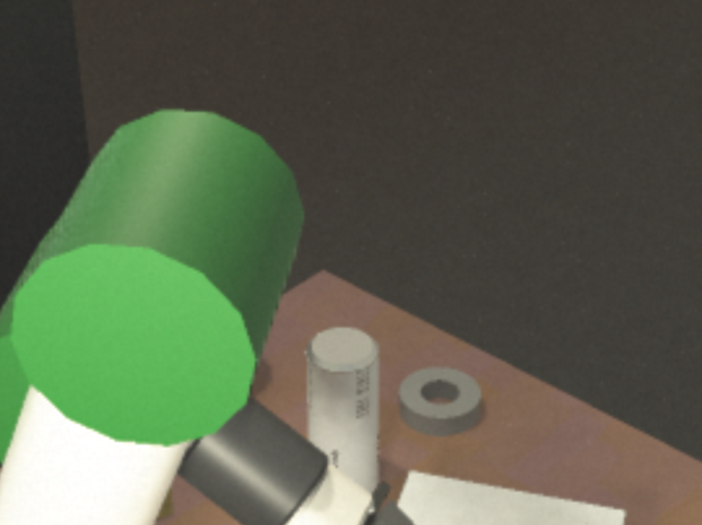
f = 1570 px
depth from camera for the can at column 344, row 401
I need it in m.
Around 1.141m.
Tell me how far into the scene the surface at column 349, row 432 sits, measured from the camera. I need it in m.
About 1.158m from the camera.
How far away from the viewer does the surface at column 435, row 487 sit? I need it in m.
Maybe 1.126m.
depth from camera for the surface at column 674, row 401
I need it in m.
Roughly 2.461m from the viewpoint.
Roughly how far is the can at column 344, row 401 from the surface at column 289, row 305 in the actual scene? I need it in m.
I get 0.290m.
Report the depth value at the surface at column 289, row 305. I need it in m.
Estimated at 1.420m.
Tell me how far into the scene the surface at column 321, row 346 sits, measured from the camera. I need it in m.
Close to 1.145m.
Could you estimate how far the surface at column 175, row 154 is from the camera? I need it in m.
I'd say 0.712m.
